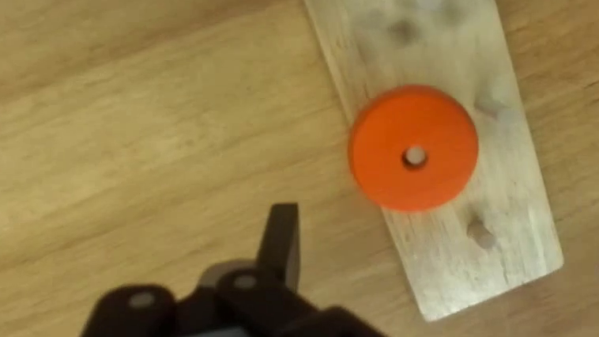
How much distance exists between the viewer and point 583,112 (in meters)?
0.193

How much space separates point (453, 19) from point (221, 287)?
0.350 ft

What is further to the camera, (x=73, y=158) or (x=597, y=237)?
(x=597, y=237)

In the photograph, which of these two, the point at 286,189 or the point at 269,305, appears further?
the point at 286,189

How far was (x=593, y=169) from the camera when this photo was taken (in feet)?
0.656

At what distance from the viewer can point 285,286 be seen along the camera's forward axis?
0.381ft

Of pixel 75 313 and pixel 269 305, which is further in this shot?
pixel 75 313

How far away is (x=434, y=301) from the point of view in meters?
0.201

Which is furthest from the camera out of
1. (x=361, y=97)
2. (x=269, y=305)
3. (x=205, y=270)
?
(x=205, y=270)

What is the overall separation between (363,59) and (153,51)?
2.49 inches

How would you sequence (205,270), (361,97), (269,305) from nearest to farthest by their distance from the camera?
(269,305)
(361,97)
(205,270)

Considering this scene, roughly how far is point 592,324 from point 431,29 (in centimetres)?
13.6

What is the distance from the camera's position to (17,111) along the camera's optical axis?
18.1 centimetres

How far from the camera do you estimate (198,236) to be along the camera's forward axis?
0.197 m

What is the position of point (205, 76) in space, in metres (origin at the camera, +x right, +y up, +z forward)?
(-0.029, 0.029, 0.181)

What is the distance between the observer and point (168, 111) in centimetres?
18.4

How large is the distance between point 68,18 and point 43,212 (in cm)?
6.2

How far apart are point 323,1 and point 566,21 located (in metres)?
0.082

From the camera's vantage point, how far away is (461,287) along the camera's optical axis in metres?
0.200

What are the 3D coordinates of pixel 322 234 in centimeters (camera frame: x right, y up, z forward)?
(0.8, -2.3, 20.0)

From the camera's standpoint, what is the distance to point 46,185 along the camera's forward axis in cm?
18.8

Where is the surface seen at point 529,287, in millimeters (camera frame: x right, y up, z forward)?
(86, -45, 212)
